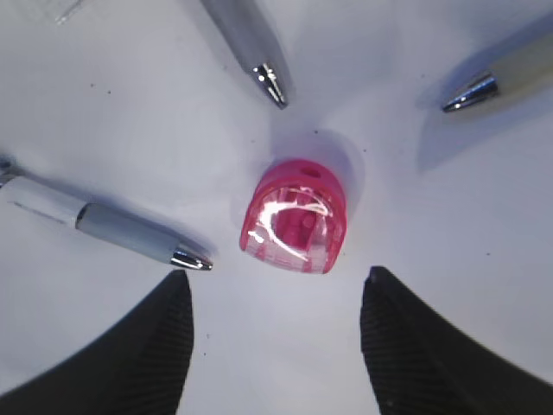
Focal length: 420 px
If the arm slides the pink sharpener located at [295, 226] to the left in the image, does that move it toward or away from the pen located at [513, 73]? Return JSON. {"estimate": "away from"}
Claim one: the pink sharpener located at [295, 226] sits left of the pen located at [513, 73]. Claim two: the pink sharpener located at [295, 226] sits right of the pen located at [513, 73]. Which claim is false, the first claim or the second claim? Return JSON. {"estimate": "the second claim"}
